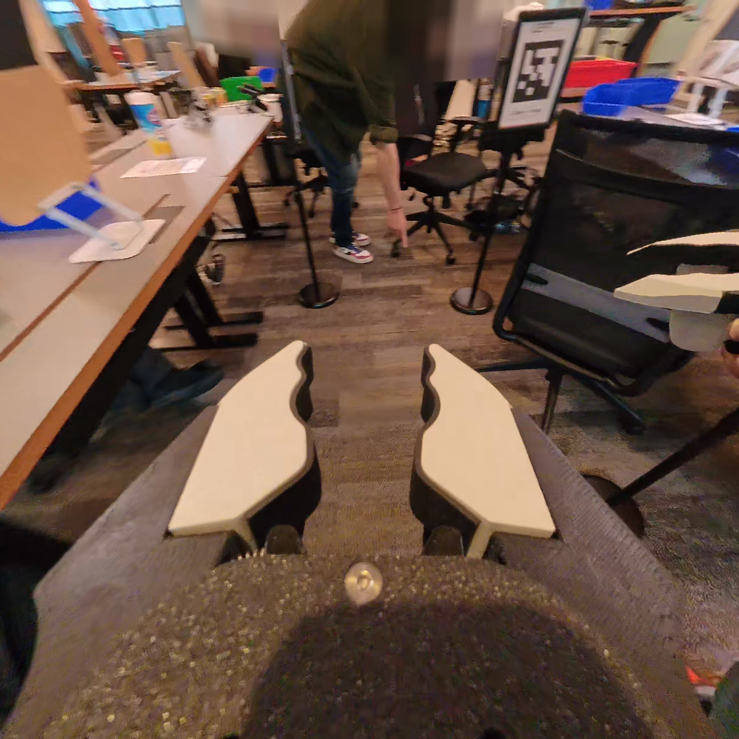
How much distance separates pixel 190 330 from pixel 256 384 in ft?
5.627

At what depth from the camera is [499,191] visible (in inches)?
53.72

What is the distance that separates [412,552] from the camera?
39.21 inches

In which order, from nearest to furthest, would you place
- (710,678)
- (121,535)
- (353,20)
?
(121,535) < (710,678) < (353,20)

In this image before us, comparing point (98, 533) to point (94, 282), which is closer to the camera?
point (98, 533)

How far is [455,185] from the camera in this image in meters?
1.813

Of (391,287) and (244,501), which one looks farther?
(391,287)

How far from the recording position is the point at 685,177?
0.563m

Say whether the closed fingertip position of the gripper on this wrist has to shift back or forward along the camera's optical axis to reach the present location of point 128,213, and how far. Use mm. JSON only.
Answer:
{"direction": "forward", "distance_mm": 719}

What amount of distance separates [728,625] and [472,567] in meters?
1.427

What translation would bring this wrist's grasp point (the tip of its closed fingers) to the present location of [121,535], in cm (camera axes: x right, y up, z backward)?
(-4.6, -4.1, 8.5)

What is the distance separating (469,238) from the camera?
2358mm

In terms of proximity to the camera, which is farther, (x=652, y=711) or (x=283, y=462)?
(x=283, y=462)

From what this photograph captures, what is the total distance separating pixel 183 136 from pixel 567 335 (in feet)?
6.795

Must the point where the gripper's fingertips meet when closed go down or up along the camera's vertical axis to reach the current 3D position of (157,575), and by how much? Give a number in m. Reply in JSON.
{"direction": "down", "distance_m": 0.045}

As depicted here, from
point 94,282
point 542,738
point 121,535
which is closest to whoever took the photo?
point 542,738

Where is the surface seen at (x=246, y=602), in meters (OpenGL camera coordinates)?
(-0.019, -0.035, -0.047)

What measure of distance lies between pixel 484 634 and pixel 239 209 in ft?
8.922

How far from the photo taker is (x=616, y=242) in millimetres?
731

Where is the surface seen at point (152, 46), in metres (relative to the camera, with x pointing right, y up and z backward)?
(-3.063, 4.563, -4.378)

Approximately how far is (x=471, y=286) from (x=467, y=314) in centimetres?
28.3

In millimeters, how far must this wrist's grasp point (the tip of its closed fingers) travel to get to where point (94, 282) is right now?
864

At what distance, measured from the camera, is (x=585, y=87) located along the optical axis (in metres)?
2.037

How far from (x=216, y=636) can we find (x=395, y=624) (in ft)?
0.082

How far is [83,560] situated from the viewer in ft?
0.179

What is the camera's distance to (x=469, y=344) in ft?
5.256

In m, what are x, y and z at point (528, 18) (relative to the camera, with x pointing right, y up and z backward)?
(0.489, 1.081, -0.954)
